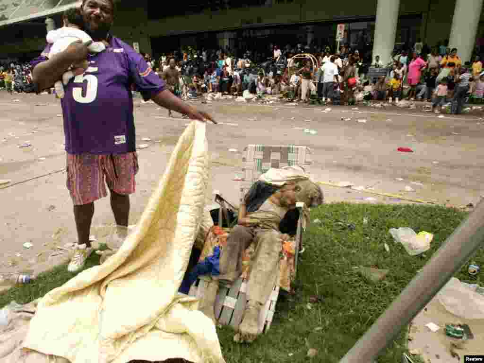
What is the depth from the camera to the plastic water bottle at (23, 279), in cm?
297.5
